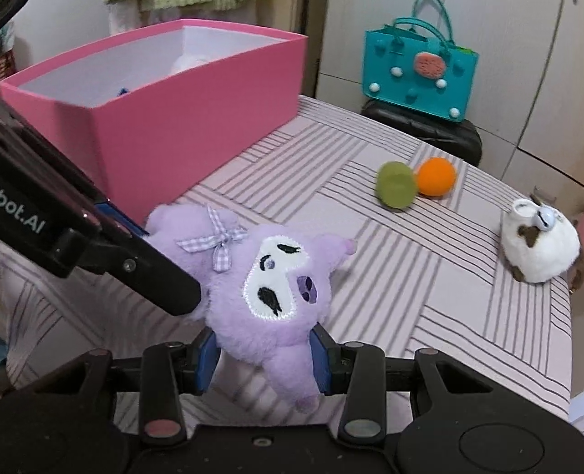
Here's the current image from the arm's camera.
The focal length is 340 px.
Query: what depth is the spot at (535,387) at
A. 14.3 inches
B. 7.4 inches
C. 2.0 inches
D. 3.9 inches
Result: B.
Query: what depth is the spot at (148,78) at
A. 31.0 inches
B. 16.1 inches
C. 59.6 inches
D. 8.4 inches
Result: B.
Query: what depth is the spot at (500,267) at
A. 49.4 inches
B. 23.1 inches
C. 5.1 inches
D. 10.8 inches
Result: D.
Query: what depth is the spot at (354,147) at
A. 15.2 inches
B. 9.4 inches
C. 5.8 inches
Result: A.
